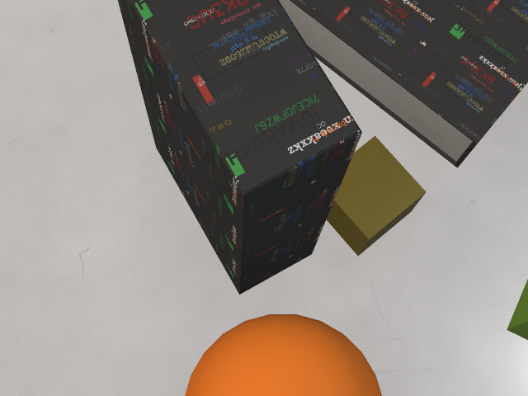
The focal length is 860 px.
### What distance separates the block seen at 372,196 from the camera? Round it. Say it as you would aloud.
Fifteen inches.

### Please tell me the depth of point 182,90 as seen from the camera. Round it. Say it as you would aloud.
Ten inches.

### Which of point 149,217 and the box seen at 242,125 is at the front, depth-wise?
The box seen at 242,125.

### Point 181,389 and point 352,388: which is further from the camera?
Point 181,389.

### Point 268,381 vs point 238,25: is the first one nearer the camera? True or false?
False.

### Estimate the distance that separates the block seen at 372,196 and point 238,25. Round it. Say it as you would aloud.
Six inches.

